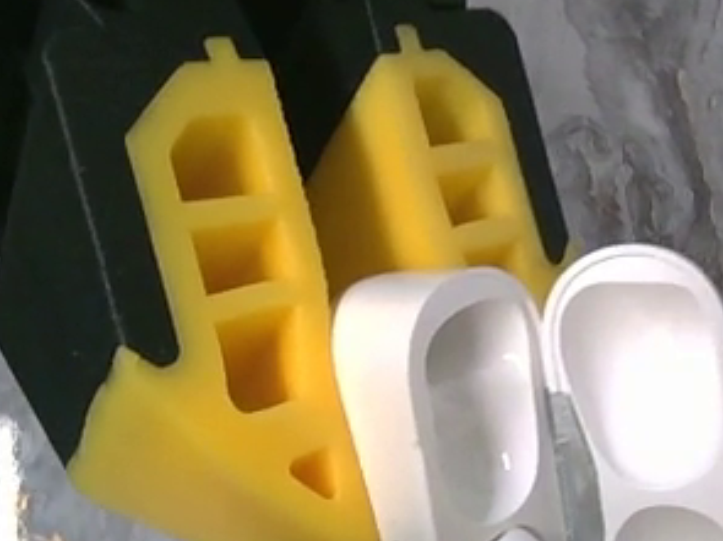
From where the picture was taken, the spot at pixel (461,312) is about 11.1 centimetres away.
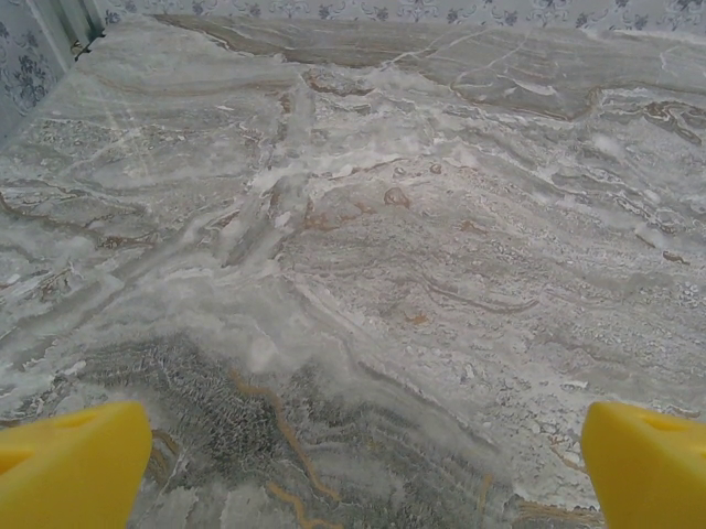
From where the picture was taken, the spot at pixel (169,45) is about 34.2 centimetres away.
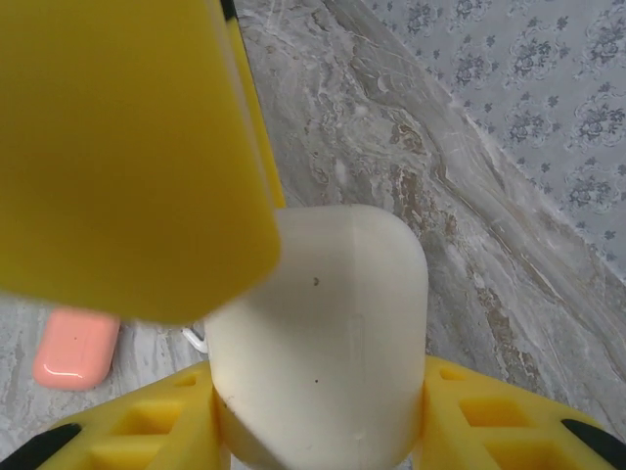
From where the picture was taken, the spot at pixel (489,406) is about 7.1 centimetres away.
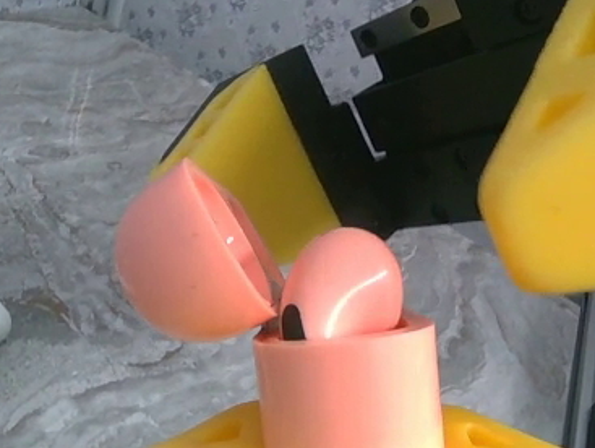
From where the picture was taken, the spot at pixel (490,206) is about 7.0 centimetres away.
